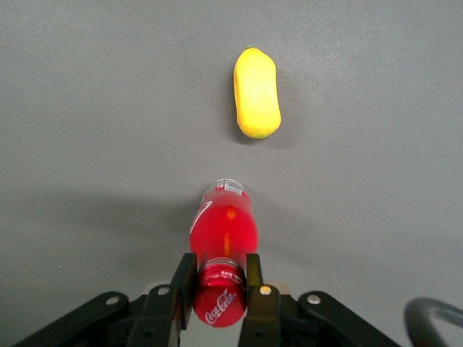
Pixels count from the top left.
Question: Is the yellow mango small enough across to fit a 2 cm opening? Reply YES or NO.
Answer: NO

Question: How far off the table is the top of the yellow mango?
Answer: 5.2 cm

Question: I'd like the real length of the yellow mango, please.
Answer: 8.6 cm

